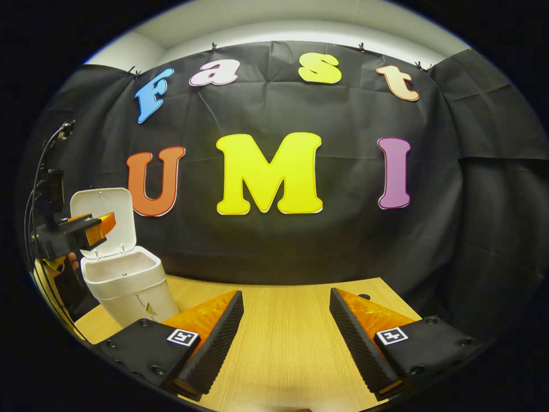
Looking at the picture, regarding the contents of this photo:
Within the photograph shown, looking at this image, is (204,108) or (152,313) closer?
(152,313)

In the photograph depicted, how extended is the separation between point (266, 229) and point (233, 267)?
22.8cm

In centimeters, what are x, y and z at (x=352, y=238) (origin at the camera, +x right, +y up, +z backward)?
(28.7, -13.5, -61.9)

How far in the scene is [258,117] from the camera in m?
0.61

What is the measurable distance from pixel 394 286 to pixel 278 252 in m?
0.60

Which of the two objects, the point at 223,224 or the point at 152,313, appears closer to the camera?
the point at 152,313

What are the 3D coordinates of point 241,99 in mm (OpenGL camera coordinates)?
(-143, 483, -611)

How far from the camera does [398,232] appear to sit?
608 millimetres

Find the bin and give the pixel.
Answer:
(126,286)

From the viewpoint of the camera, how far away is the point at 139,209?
65.2 cm

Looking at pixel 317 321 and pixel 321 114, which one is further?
pixel 321 114

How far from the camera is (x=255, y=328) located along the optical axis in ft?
1.40

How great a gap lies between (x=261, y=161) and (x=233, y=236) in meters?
0.32

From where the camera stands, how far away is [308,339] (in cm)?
37.1

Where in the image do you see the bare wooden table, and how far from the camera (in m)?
[286, 303], 0.558 m

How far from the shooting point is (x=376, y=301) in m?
0.49

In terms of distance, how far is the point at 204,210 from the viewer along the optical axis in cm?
63.7

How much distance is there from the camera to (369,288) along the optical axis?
59.7 centimetres

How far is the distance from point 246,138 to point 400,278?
94.6 centimetres
